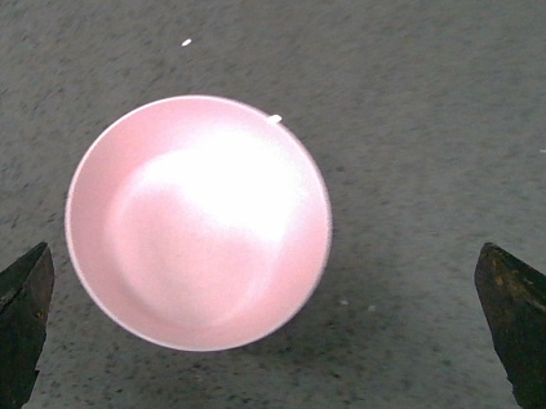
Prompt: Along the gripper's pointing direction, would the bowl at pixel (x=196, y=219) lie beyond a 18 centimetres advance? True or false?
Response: false

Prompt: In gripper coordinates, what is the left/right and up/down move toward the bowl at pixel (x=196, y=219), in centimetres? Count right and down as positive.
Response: -1.7, 10.3

